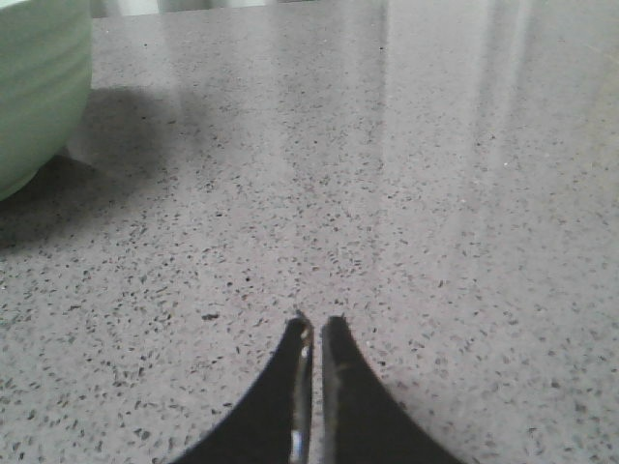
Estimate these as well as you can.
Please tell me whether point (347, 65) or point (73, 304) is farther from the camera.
point (347, 65)
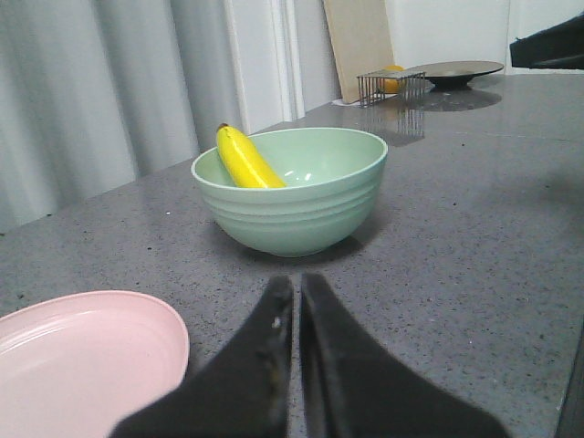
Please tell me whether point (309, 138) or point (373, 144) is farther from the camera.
point (309, 138)
